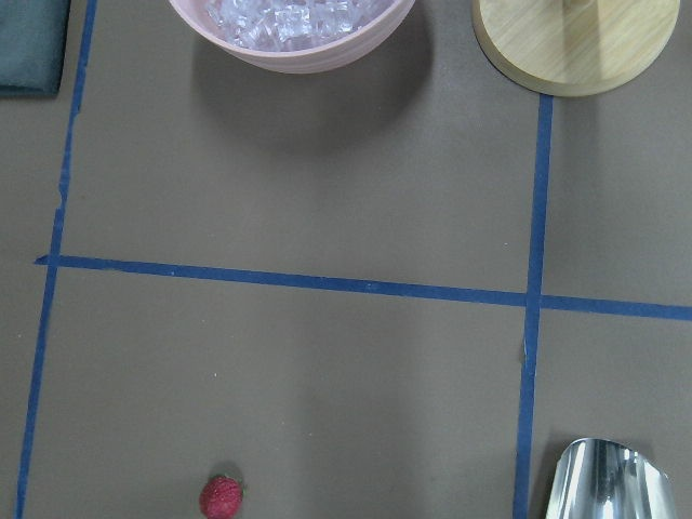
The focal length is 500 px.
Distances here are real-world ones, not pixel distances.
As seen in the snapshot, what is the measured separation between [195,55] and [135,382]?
0.924ft

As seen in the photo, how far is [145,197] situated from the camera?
0.43 metres

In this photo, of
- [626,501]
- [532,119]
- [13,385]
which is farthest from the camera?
[13,385]

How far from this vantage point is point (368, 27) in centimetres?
31.9

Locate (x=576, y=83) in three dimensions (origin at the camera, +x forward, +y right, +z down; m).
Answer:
(0.370, 0.170, -0.129)

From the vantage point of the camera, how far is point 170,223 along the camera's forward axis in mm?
421

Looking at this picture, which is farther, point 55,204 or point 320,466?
point 55,204

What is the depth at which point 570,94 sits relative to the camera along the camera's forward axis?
1.241 feet

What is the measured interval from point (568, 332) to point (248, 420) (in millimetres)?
253

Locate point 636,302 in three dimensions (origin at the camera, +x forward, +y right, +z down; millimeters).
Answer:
(362, 209, 32)

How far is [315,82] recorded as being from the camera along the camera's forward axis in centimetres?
41.3

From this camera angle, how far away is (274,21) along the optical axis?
39.0 centimetres

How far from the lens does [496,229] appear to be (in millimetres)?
381

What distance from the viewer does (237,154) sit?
1.372 ft

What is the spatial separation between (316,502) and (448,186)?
0.26m

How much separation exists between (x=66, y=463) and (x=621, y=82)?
0.53 metres

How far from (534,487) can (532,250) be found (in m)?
0.17

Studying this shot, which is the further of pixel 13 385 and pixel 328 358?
pixel 13 385

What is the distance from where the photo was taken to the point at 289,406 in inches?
15.44

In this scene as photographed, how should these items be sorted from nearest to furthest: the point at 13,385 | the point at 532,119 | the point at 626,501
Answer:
1. the point at 626,501
2. the point at 532,119
3. the point at 13,385

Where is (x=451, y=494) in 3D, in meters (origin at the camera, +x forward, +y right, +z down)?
(0.368, 0.077, 0.175)

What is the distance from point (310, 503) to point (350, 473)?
39 mm

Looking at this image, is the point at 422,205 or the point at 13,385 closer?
the point at 422,205
